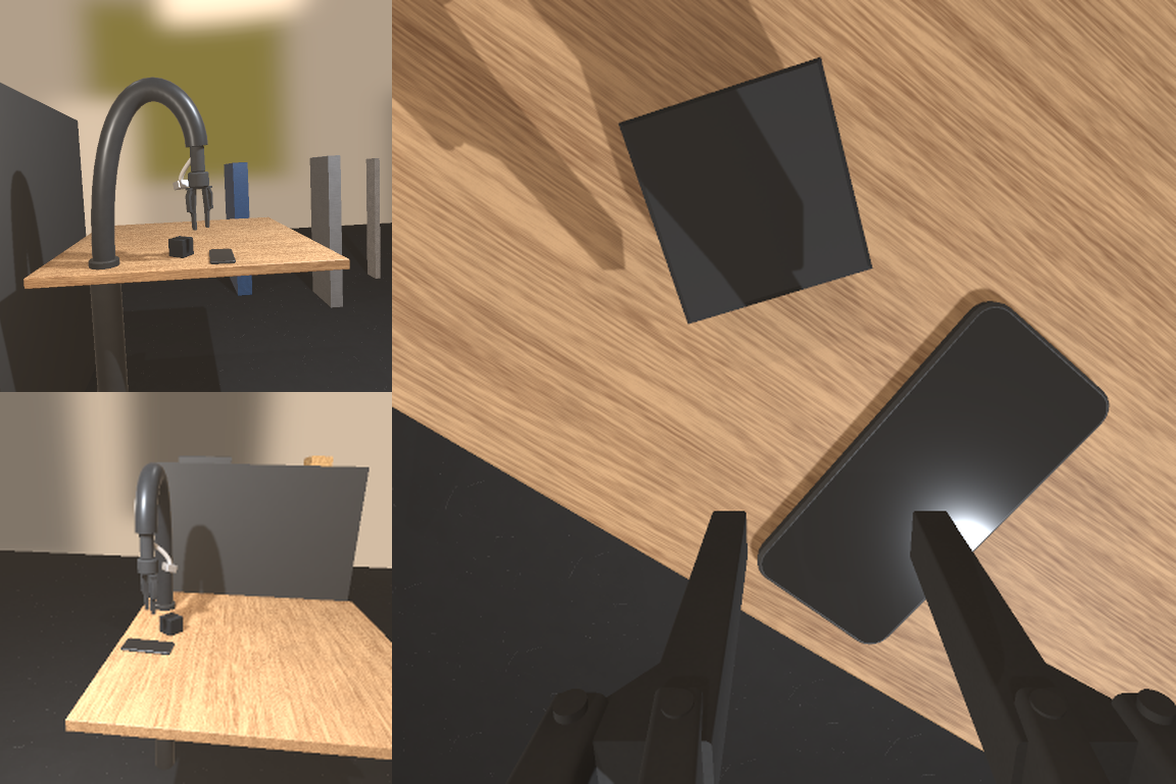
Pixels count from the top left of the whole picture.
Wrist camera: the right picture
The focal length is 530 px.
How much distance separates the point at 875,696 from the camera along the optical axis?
1.220 meters

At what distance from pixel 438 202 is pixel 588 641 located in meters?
1.188

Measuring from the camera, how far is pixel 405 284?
8.08 inches

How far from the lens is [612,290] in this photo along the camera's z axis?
0.207 m

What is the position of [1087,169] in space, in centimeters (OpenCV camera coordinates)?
(11.4, -8.4, 19.9)

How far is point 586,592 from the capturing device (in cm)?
113.3

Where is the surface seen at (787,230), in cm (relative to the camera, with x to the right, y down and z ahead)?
(0.1, -4.5, 14.9)

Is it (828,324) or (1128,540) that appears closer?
(828,324)

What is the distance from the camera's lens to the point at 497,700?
3.944ft

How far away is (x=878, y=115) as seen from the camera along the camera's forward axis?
0.193 m

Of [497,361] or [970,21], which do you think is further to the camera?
[497,361]

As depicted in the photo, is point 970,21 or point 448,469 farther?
point 448,469

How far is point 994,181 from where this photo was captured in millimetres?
199

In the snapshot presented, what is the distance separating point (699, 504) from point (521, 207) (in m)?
0.137

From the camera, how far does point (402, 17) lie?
182 mm

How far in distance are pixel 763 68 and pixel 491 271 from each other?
12.6 centimetres

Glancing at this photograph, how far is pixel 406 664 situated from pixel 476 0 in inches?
56.40
